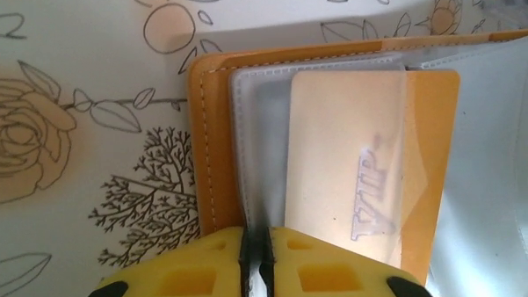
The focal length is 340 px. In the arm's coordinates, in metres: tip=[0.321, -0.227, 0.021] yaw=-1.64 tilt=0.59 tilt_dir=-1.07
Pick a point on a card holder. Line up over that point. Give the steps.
Card holder: pixel (207, 152)
Going straight down, the gripper lands at: (256, 242)
Offset right in the picture ≈ -0.013 m
Offset up in the picture ≈ 0.027 m
Picture right, in the arm's axes = (cos(yaw), sin(yaw)) = (cos(-1.64), sin(-1.64)) = (-0.069, -0.998)
Picture up, in the arm's axes = (-sin(yaw), cos(yaw)) = (0.998, -0.069)
Move = offset right × picture right + offset up × picture up = -0.013 × (-0.069, -0.998) + 0.027 × (0.998, -0.069) = (0.028, 0.011) m
Target = tip + move = (0.321, -0.227) + (0.028, 0.011) = (0.349, -0.216) m
Distance to move = √(0.028² + 0.011²) = 0.030 m
Lined up before moving (within 0.02 m)? 0.030 ≥ 0.02, so no
